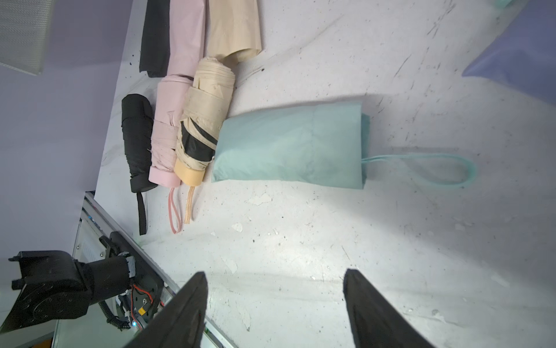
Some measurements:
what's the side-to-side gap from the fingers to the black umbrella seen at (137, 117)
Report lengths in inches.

Left: 9.9 in.

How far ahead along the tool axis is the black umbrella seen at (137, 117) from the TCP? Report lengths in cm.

29.1 cm.

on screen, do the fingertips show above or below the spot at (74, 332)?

Above.

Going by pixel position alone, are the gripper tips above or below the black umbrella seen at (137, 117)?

Below.

